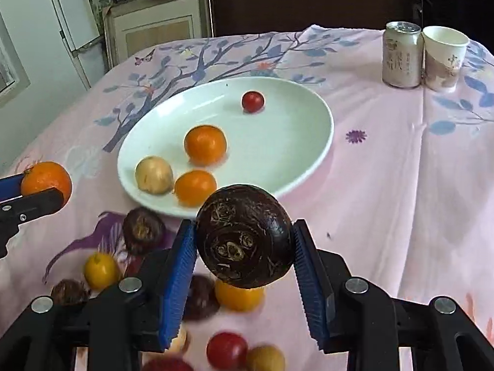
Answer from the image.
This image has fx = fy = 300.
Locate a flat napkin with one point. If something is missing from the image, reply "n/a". n/a
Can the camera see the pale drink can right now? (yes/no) yes
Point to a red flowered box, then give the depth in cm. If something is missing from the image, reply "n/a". n/a
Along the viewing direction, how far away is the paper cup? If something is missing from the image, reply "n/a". 34 cm
